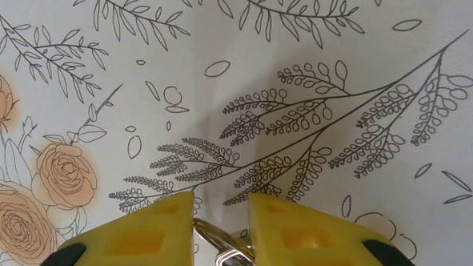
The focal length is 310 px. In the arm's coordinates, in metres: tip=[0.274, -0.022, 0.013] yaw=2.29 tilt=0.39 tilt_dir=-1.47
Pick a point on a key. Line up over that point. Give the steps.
Key: at (231, 263)
Where the gripper would land: (226, 200)
Offset right in the image ≈ 0.001 m
Offset up in the image ≈ -0.022 m
Image right, in the arm's axes = (cos(yaw), sin(yaw)) = (cos(2.29), sin(2.29)) = (-0.659, 0.752)
Image up, in the arm's axes = (-sin(yaw), cos(yaw)) = (-0.752, -0.659)
Move = offset right × image right + offset up × image up = 0.001 × (-0.659, 0.752) + (-0.022) × (-0.752, -0.659) = (0.016, 0.015) m
New position = tip + move = (0.274, -0.022) + (0.016, 0.015) = (0.290, -0.007) m
Distance to move = √(0.016² + 0.015²) = 0.022 m
Lined up before the move (within 0.02 m)? 0.022 ≥ 0.02, so no
